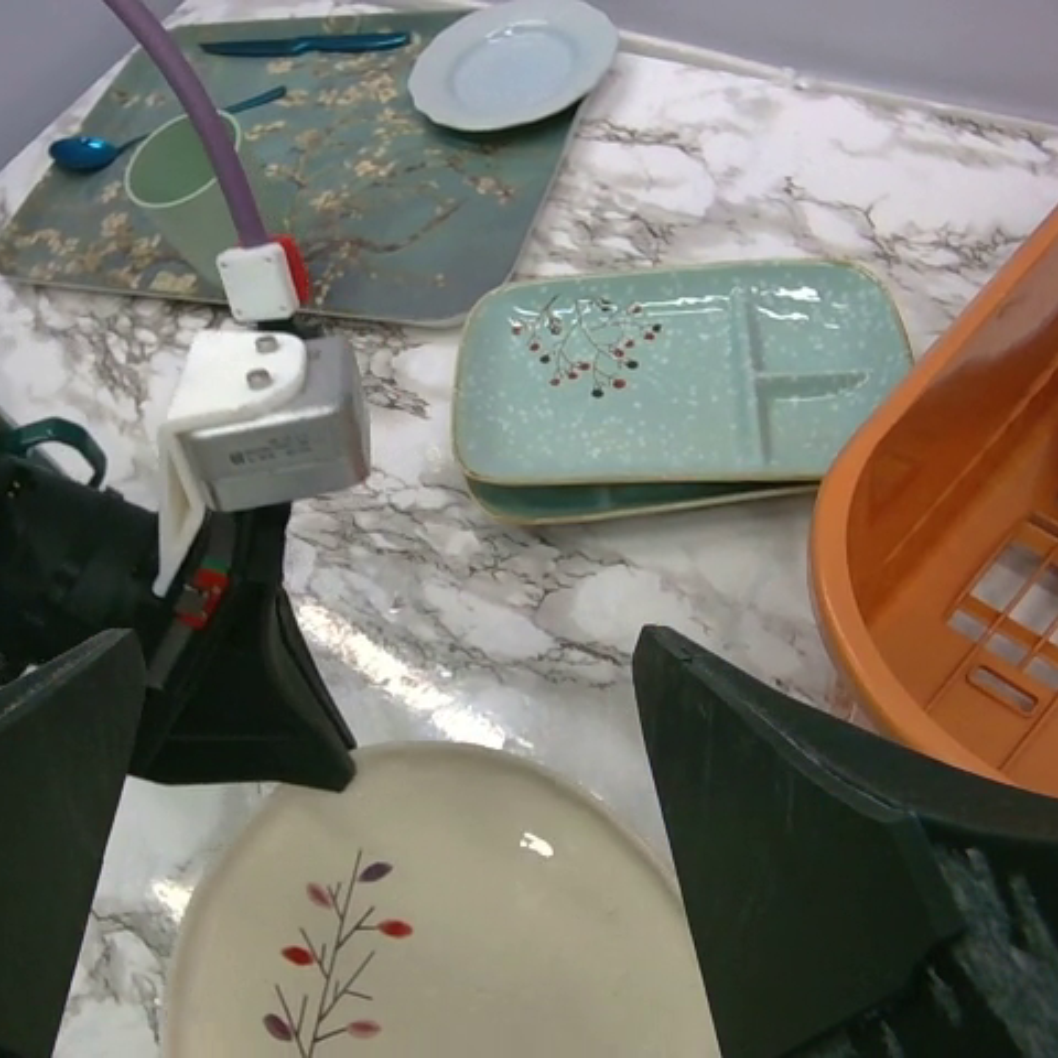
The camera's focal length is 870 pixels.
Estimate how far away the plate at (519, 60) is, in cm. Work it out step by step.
Physical span ≈ 15.0 cm
Edges: (411, 89), (619, 37)
Span in the image = √((619 - 411)² + (89 - 37)²) = 214 px
Distance = focal length × physical span / span in the image = 870 × 15.0 / 214 = 61.0 cm
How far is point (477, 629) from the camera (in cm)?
43.6
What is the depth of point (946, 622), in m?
0.36
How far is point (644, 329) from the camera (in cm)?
46.4
